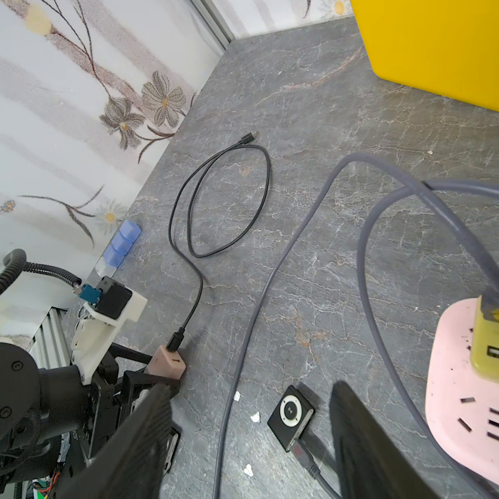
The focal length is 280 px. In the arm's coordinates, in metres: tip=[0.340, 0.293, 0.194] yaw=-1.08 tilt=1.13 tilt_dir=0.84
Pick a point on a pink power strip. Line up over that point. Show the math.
Pink power strip: at (487, 431)
Where the gripper would land: (379, 418)
Error right in the image: about 0.065 m
Error up in the image: about -0.008 m
Image right, in the arm's axes = (cos(yaw), sin(yaw)) = (cos(-1.08), sin(-1.08)) = (0.471, -0.882)
Image up, in the arm's axes = (-sin(yaw), cos(yaw)) = (0.882, 0.471)
Move = error right * image right + error up * image up = 0.065 * (0.471, -0.882) + (-0.008) * (0.882, 0.471) = (0.024, -0.061) m
Target = tip + move = (0.340, 0.293) + (0.024, -0.061) = (0.364, 0.232) m
Distance to move = sqrt(0.024^2 + (-0.061)^2) = 0.066 m
Lined up before moving (within 0.02 m)? 0.066 >= 0.02, so no
